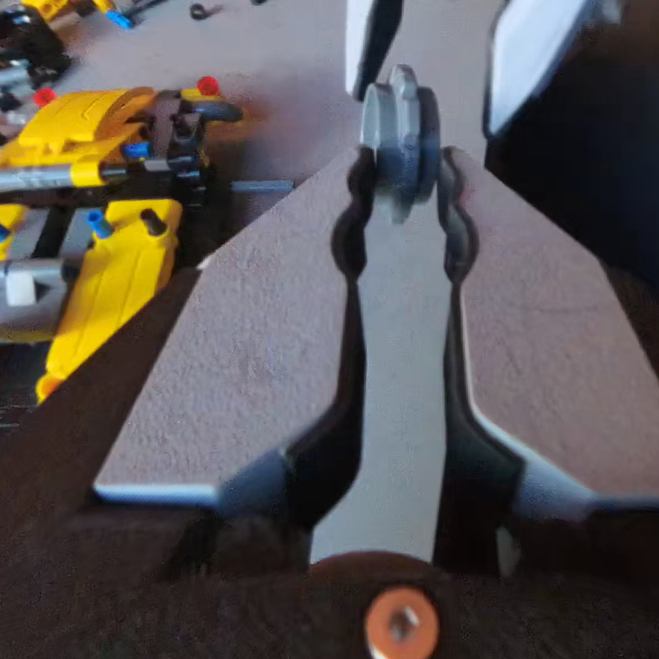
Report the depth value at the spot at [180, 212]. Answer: 8 in.
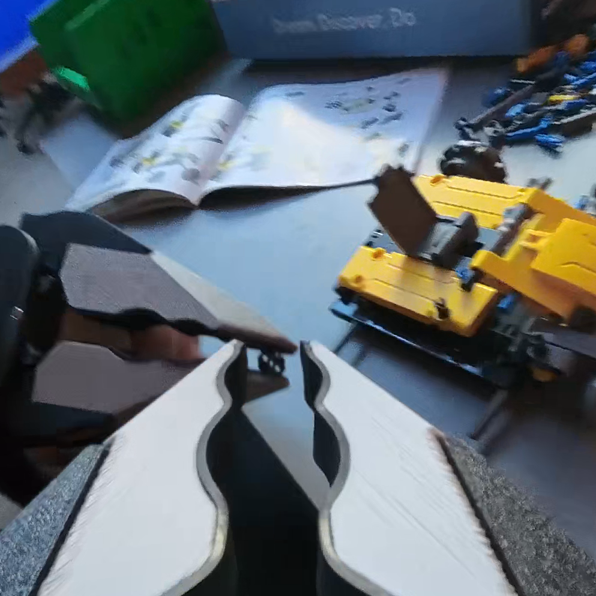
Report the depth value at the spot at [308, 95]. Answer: 18 in.
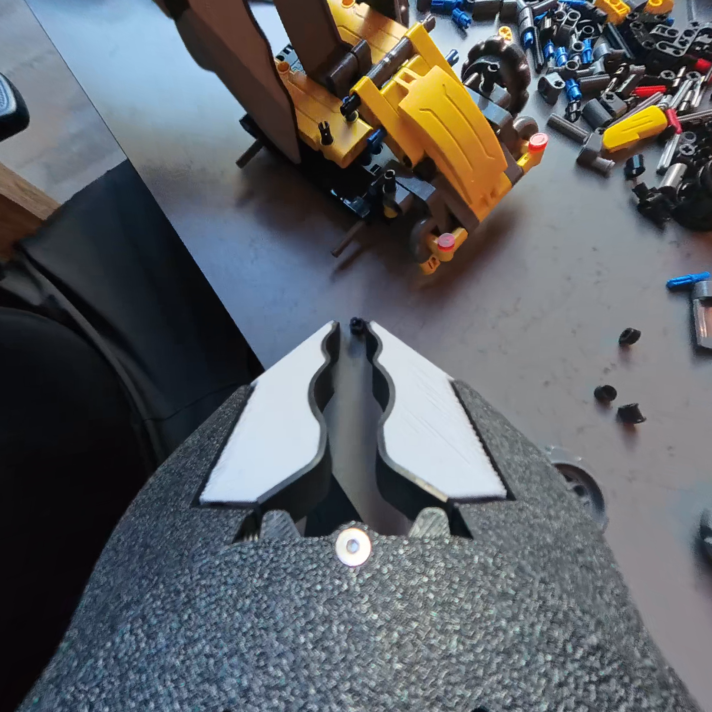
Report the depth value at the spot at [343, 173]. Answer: 6 in.
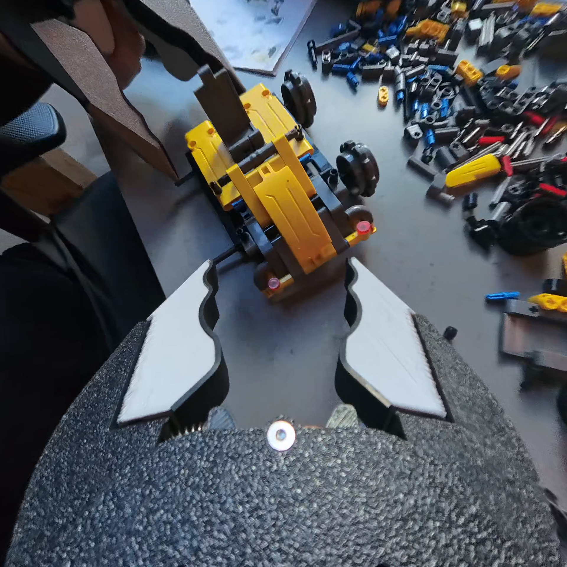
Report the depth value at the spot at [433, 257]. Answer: 6 in.
